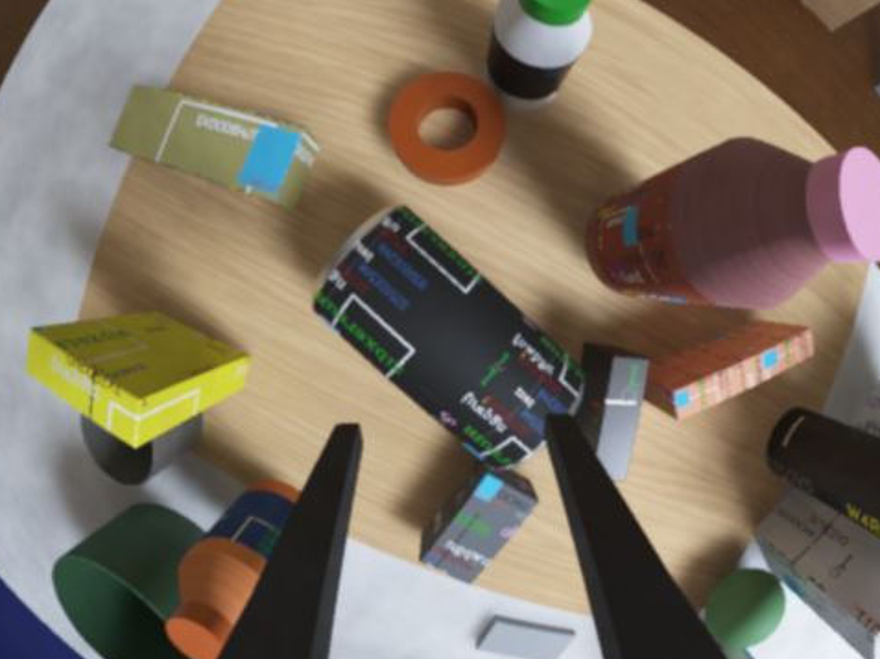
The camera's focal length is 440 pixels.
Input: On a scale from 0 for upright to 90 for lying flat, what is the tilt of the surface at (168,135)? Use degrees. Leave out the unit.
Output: 90
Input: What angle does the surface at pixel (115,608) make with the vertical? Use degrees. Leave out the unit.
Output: 1
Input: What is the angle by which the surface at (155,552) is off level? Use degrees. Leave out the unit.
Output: 89
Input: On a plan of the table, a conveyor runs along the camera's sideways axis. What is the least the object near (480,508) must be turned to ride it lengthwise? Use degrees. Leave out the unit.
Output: 58
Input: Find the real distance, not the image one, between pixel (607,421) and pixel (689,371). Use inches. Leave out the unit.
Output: 2
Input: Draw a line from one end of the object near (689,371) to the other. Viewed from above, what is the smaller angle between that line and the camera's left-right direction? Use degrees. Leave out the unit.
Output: 17
